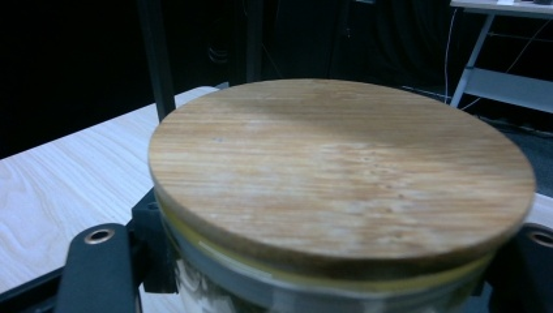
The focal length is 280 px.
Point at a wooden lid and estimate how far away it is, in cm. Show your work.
Location: (344, 179)
Opposite edges: (151, 162), (532, 196)
Span in pixels = √((532 − 151)² + (196 − 162)²) = 383 px
True span ≈ 8.4 cm
Depth = focal length × true span ÷ span in pixels = 280 × 8.4 ÷ 383 = 6.1 cm
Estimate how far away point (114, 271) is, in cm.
6.2
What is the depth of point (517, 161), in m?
0.070
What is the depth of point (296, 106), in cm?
9.5
